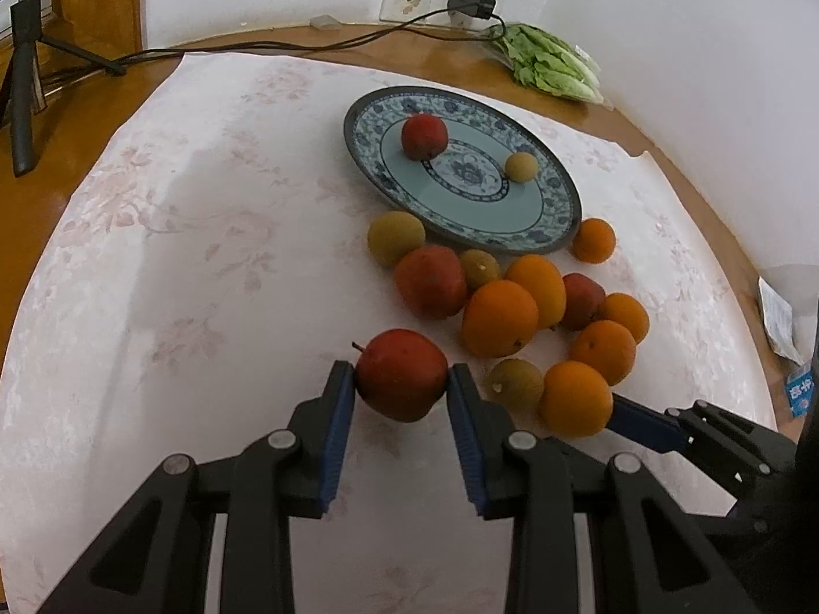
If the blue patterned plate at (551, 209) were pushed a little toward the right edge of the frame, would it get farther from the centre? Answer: yes
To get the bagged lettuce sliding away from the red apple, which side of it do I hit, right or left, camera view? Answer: left
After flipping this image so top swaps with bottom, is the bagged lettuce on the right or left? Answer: right
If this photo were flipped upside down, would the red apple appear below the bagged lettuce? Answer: no
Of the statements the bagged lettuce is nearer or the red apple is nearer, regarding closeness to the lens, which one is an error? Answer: the bagged lettuce is nearer
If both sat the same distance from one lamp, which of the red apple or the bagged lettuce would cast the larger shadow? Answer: the bagged lettuce
